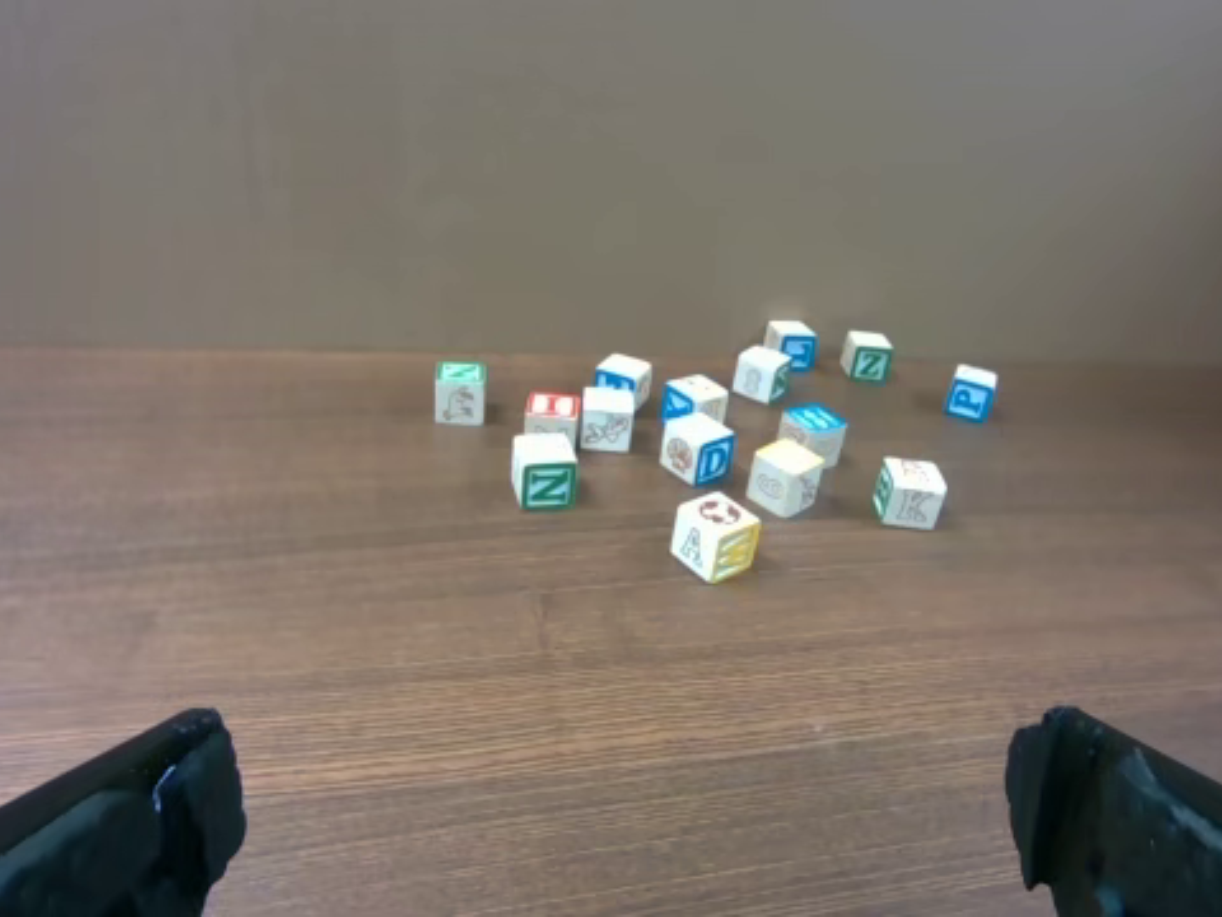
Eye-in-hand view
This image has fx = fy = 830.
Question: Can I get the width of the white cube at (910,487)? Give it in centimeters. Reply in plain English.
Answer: The white cube at (910,487): about 3.6 centimeters.

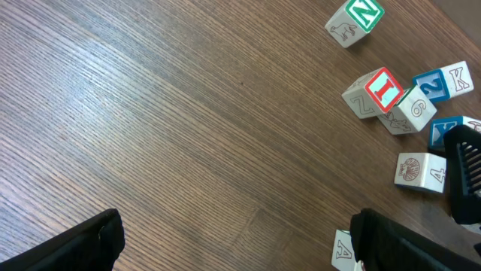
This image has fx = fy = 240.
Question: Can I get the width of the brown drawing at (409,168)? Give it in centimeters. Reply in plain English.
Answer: The brown drawing at (409,168): about 1.6 centimeters.

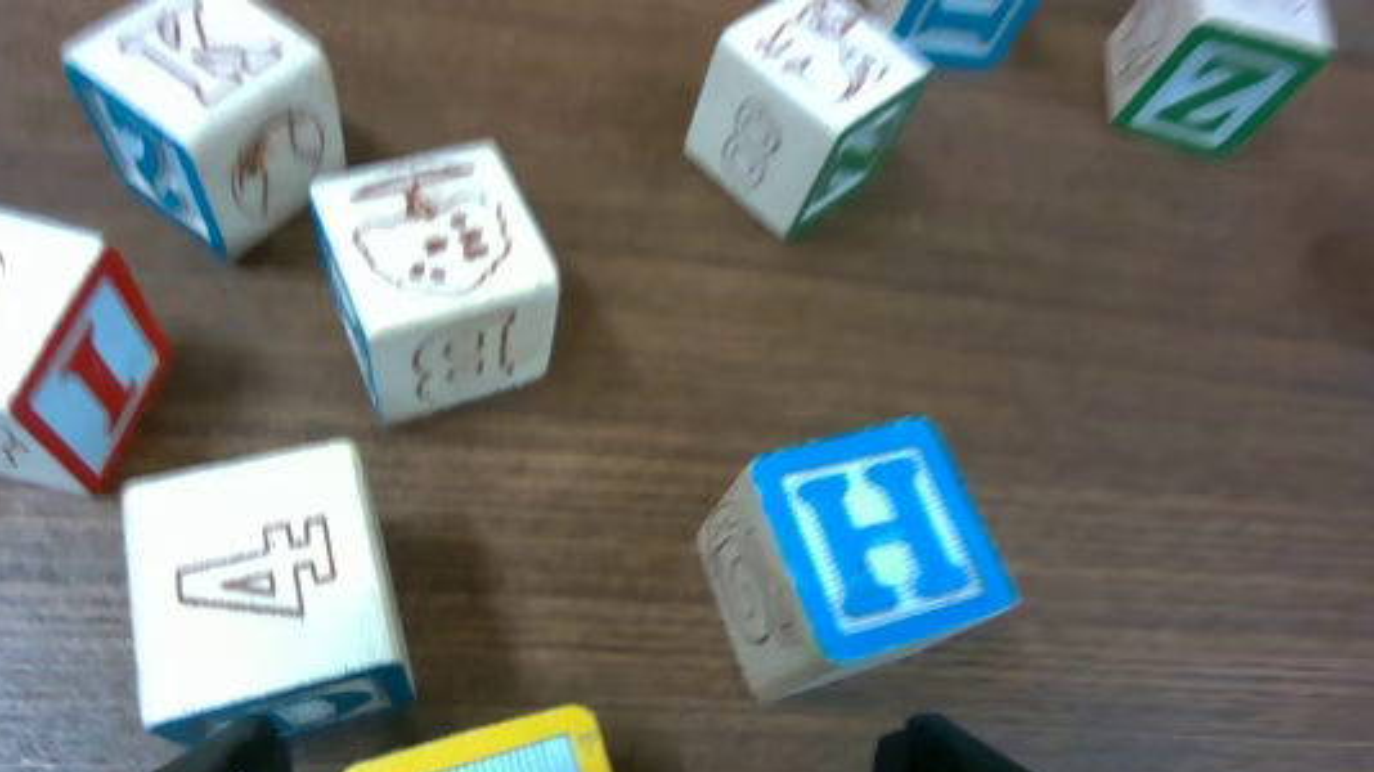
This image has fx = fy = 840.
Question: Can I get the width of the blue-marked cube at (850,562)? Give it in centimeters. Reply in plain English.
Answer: The blue-marked cube at (850,562): about 4.1 centimeters.

